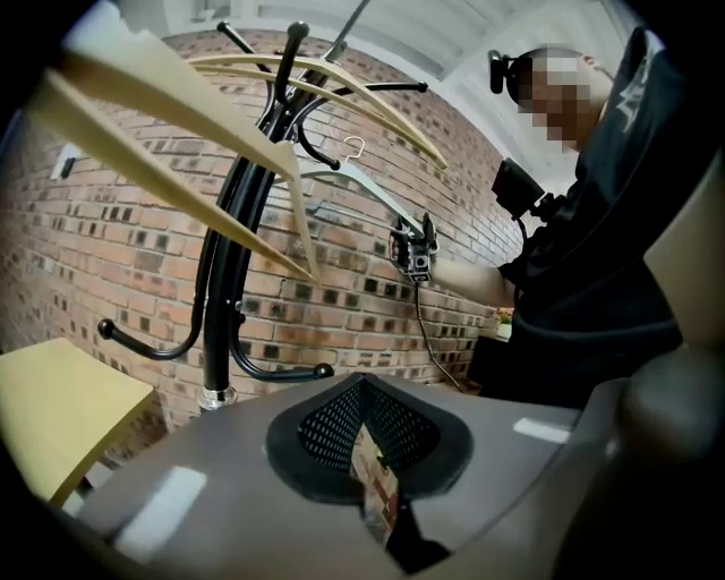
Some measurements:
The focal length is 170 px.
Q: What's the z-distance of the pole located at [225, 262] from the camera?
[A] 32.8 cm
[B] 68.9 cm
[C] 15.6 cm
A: C
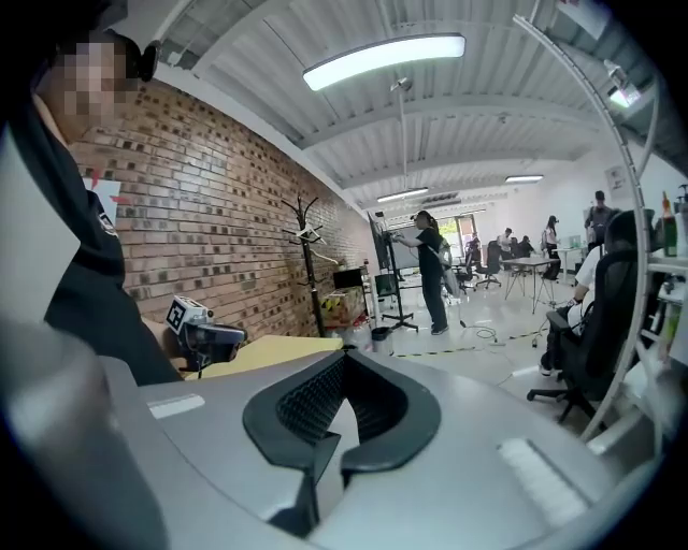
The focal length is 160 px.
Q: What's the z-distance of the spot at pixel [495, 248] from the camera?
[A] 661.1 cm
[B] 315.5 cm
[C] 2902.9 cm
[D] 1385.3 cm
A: B
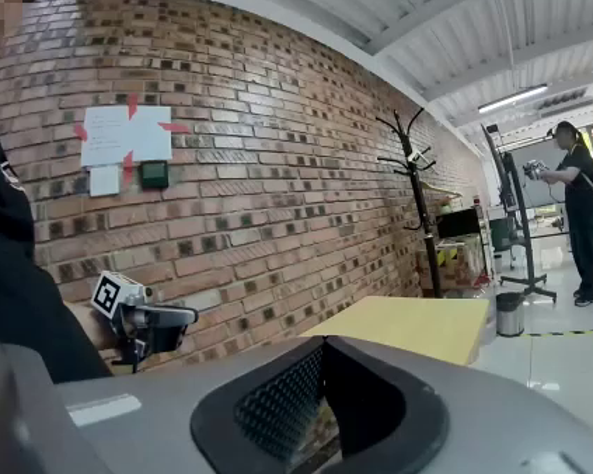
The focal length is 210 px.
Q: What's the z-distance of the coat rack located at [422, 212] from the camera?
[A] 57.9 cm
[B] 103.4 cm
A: B
